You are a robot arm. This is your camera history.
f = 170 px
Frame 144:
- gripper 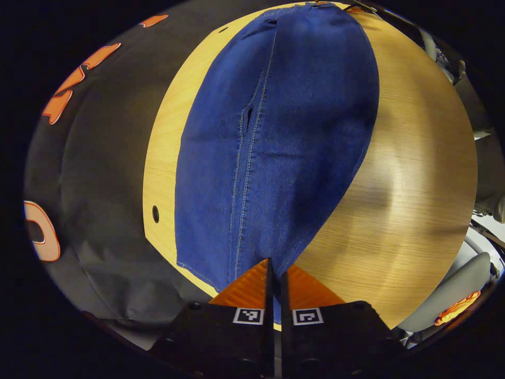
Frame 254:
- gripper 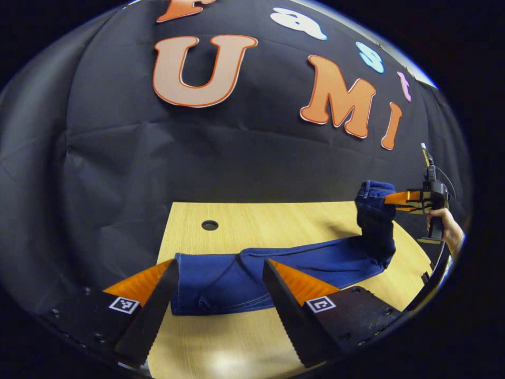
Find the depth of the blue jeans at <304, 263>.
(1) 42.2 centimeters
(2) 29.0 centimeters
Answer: (1)
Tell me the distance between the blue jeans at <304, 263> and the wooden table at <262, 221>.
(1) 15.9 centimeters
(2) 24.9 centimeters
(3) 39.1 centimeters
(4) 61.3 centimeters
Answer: (2)
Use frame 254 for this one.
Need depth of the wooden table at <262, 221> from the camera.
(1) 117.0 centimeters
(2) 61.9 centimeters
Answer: (2)
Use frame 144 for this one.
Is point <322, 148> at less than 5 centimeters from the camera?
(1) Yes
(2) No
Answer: (2)
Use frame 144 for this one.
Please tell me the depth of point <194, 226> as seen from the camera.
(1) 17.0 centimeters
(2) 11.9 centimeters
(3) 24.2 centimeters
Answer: (1)
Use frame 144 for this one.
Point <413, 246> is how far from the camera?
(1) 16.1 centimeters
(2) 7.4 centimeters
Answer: (2)
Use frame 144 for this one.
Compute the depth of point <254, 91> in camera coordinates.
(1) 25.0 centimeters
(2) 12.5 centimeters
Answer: (2)
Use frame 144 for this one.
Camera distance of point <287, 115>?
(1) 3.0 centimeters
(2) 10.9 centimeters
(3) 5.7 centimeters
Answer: (2)
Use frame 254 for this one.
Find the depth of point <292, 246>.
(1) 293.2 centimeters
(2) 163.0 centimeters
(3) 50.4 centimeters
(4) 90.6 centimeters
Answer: (3)
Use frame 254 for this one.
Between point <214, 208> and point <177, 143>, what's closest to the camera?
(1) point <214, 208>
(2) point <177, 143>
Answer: (2)
